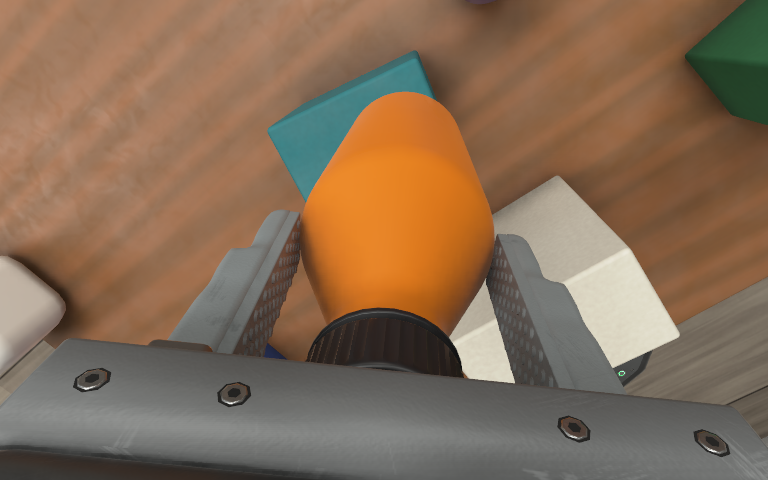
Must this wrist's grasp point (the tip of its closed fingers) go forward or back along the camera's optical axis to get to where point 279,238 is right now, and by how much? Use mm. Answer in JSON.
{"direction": "back", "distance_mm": 24}

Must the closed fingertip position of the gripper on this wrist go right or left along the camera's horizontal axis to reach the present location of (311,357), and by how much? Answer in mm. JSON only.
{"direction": "left", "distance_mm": 18}

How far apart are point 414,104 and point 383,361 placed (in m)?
0.171

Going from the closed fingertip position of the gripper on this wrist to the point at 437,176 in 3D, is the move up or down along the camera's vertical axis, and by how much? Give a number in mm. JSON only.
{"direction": "up", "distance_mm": 22}

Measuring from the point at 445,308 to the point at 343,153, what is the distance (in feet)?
0.242

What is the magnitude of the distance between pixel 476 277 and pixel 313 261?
0.157ft

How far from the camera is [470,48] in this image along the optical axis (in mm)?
489

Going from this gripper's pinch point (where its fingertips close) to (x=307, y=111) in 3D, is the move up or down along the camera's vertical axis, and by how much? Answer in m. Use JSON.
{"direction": "up", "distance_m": 0.109}

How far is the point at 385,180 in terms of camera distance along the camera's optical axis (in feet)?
0.446

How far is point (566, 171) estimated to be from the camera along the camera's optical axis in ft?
1.762

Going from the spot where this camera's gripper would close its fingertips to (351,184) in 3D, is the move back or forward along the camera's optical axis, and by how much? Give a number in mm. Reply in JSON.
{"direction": "back", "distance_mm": 24}

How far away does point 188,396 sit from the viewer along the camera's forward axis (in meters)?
0.068

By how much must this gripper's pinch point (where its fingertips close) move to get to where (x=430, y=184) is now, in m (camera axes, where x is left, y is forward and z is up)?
(-0.009, -0.027, 0.019)

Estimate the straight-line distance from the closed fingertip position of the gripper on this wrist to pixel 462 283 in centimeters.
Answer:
4.2

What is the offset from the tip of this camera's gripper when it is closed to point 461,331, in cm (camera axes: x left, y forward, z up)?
(-6.3, 24.5, -7.7)

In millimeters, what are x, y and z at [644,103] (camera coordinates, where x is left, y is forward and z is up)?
(-279, 502, 146)

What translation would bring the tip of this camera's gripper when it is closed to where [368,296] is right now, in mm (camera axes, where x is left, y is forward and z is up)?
(8, -58, -10)

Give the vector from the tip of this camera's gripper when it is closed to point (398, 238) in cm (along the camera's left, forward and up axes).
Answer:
(0.0, -4.4, 0.3)

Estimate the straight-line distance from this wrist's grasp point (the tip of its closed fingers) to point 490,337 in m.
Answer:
0.262

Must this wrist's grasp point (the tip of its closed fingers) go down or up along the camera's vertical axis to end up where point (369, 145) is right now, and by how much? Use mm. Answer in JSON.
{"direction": "up", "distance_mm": 34}
